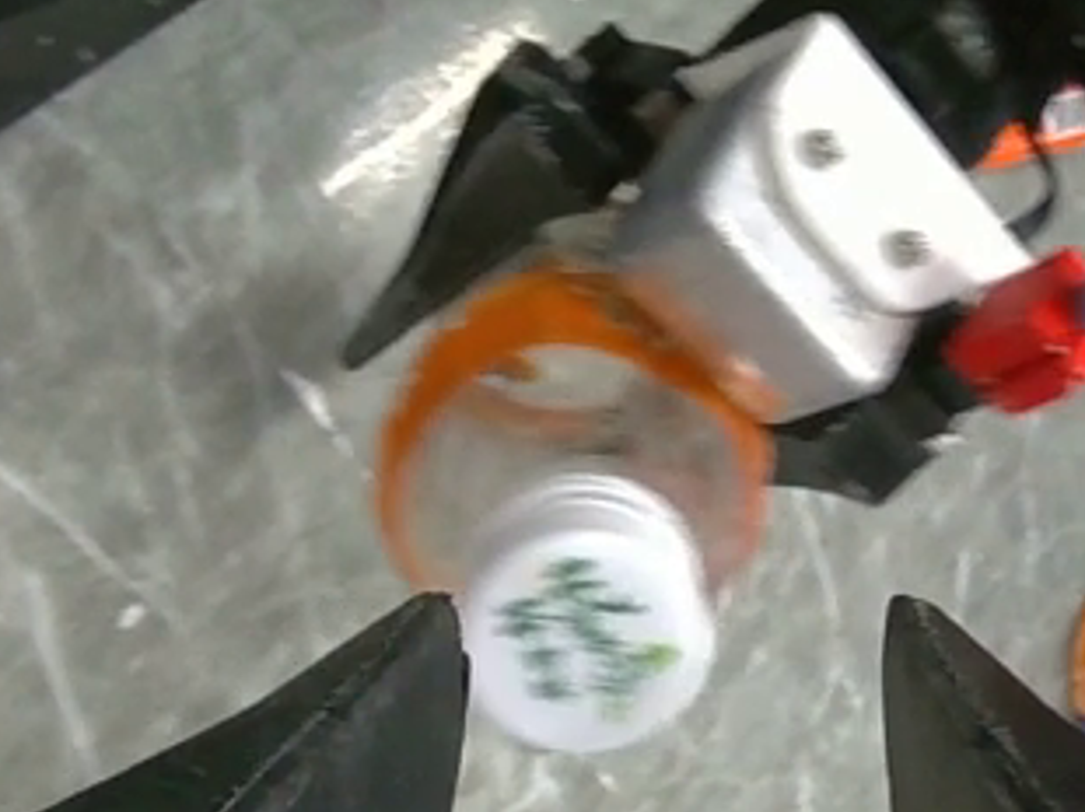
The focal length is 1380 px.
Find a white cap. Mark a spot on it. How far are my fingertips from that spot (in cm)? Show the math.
Where the fingertips would meet: pixel (666, 632), depth ≈ 14.9 cm
White cap: pixel (586, 607), depth ≈ 16.5 cm
Forward = object depth - fingertip depth = 16.5 - 14.9 = 1.6 cm
Right of the fingertips ≈ -1.0 cm
Down from the fingertips ≈ -0.1 cm
Total distance = √(forward² + right² + down²) = √(1.6² + (-1.0)² + (-0.1)²) = 1.9 cm
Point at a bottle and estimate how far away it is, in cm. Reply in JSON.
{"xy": [568, 467], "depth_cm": 18.4}
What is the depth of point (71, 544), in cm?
41.3
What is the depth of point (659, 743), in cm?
55.3
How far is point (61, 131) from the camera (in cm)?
39.4
